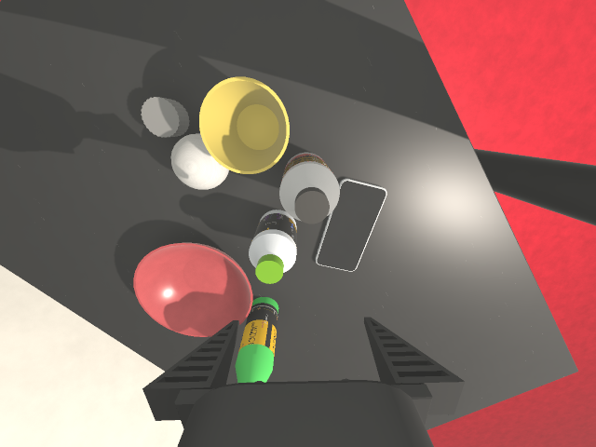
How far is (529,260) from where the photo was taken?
1.421 metres

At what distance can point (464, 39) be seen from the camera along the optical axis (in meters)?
0.984

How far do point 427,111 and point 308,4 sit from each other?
18.7cm

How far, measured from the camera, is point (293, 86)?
283 mm

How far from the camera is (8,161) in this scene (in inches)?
12.46

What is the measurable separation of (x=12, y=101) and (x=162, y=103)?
7.97 inches

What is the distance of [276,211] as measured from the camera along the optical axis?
1.107ft

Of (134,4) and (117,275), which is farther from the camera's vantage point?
(117,275)

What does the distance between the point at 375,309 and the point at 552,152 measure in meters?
1.463

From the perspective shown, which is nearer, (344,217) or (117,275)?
(344,217)

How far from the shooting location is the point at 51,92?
0.284 m

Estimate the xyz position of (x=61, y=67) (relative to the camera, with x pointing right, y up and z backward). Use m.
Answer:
(-0.280, 0.185, -0.274)

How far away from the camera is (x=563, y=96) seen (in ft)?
3.512

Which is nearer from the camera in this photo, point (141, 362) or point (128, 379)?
point (128, 379)

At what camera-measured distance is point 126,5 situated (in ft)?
0.826

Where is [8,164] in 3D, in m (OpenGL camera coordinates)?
(-0.398, 0.081, -0.318)

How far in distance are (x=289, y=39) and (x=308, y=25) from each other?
0.084 ft
